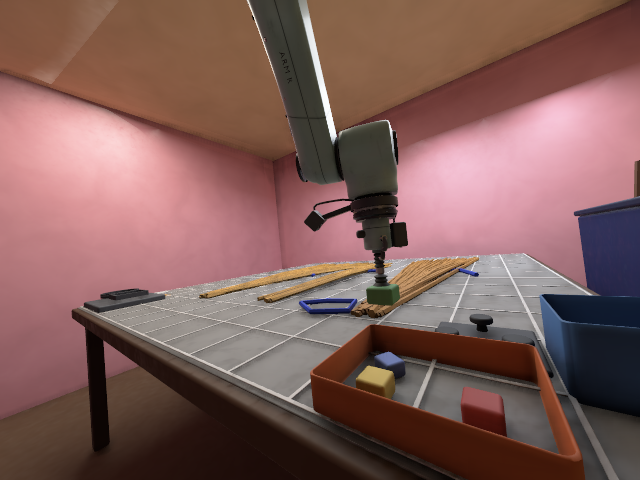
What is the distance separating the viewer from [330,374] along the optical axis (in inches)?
11.73

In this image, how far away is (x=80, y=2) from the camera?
4.090ft

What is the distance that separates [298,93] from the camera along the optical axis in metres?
0.281

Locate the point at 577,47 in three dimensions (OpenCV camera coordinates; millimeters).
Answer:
(1916, -1432, 1690)

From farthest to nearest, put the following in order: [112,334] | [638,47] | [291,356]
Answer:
[638,47] → [112,334] → [291,356]

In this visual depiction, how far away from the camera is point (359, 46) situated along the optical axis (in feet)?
5.562

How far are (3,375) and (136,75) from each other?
2.290 m

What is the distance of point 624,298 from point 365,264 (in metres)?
1.648

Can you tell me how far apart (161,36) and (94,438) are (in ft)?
7.700

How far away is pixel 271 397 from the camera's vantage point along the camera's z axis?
0.299 m

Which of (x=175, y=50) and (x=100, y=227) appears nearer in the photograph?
(x=175, y=50)

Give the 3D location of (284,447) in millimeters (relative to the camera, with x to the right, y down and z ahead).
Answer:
(-39, 227, 249)

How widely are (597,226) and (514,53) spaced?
176.2cm

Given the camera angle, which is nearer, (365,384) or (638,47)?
(365,384)

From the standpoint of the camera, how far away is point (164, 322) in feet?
2.385

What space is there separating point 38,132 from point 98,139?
1.111 feet

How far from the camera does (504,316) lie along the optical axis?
0.501 meters

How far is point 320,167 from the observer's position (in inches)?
13.19

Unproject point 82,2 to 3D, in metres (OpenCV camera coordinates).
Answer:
(-1.305, -1.305, 1.248)

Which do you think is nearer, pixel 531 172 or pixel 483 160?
pixel 531 172

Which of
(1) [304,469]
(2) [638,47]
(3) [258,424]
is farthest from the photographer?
(2) [638,47]

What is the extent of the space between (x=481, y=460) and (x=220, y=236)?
298.4 centimetres

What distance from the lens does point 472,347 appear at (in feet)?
1.041
